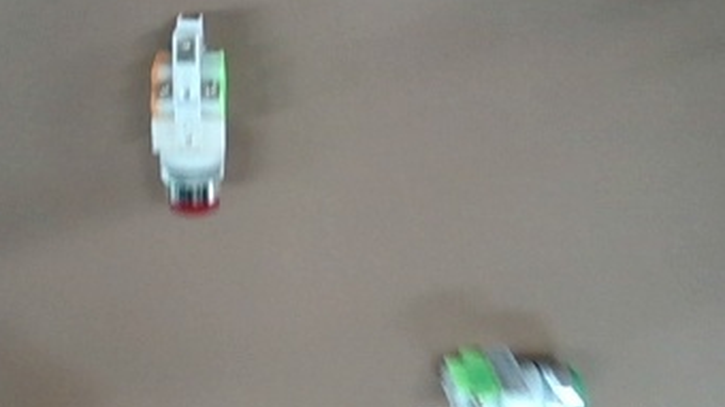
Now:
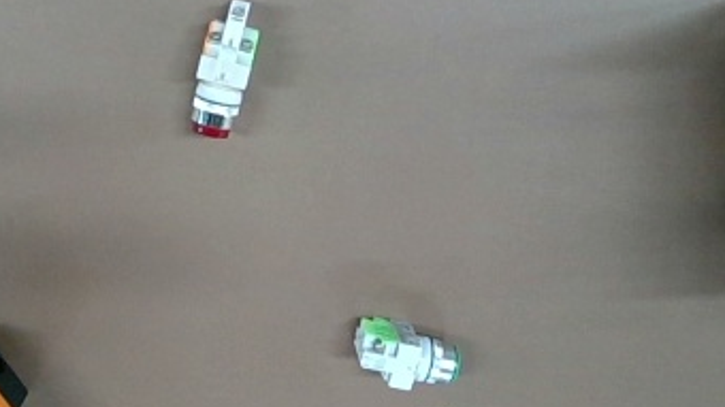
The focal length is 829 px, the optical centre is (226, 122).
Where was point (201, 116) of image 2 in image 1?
[175, 193]
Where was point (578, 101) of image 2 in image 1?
[689, 30]
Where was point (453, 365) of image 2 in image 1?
[572, 392]
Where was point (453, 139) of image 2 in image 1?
[522, 121]
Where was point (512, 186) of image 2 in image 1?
[613, 160]
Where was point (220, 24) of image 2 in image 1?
[166, 69]
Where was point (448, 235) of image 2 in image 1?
[538, 237]
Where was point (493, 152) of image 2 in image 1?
[580, 124]
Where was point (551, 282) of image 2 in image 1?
[682, 261]
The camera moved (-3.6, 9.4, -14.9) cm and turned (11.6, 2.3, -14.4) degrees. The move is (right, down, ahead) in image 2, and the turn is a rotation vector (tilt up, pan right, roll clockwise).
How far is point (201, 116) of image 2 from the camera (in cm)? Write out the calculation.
Match in image 1: (175, 193)
Lens distortion: small
Without the rotation = (175, 193) rotated by (-11.6, -2.3, 14.4) degrees = (101, 346)
Shift in y = 346 - 116 = 230 px
Pixels from centre = 346 - 122 = 224 px
Depth = (focal length * move down - pixels from centre * move ahead) / shift = (829 * 9.4 - 224 * (-14.9)) / 230 = (7792.6 - (-3337.6)) / 230 = 11130.2 / 230 = 48.4 cm
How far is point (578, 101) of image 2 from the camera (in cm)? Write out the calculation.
Match in image 1: (689, 30)
Lens distortion: small
Without the rotation = (689, 30) rotated by (-11.6, -2.3, 14.4) degrees = (639, 310)
Shift in y = 310 - 101 = 209 px
Pixels from centre = 310 - 122 = 188 px
Depth = (focal length * move down - pixels from centre * move ahead) / shift = (829 * 9.4 - 188 * (-14.9)) / 209 = (7792.6 - (-2801.2)) / 209 = 10593.8 / 209 = 50.7 cm
